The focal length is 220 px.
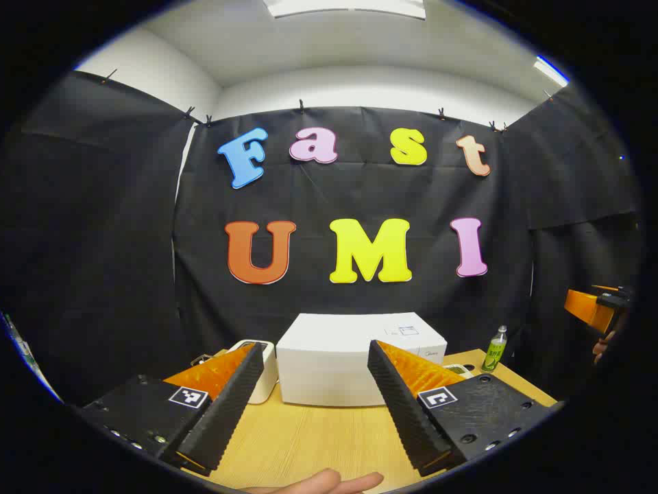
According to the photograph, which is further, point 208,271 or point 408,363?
point 208,271

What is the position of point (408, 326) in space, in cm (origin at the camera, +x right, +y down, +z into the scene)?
(22.6, 25.2, 54.7)

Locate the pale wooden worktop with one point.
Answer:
(309, 433)

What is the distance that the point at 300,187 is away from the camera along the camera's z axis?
899 millimetres

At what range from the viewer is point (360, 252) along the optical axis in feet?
2.869

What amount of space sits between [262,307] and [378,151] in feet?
3.078

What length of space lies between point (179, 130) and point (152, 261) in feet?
2.535

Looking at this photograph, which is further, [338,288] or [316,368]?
[338,288]

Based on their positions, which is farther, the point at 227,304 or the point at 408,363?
the point at 227,304

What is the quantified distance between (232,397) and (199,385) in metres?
0.017

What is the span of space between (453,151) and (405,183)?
361 millimetres

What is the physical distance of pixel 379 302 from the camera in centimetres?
85.0

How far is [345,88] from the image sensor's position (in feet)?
3.225

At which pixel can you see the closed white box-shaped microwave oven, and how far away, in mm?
(356, 357), 409 mm

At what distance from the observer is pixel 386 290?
0.852 metres

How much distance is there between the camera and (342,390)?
1.343 feet

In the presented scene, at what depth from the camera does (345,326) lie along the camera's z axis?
58.0 cm

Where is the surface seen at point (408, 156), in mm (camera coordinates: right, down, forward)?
(373, -477, 898)

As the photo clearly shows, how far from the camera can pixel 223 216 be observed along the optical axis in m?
0.877
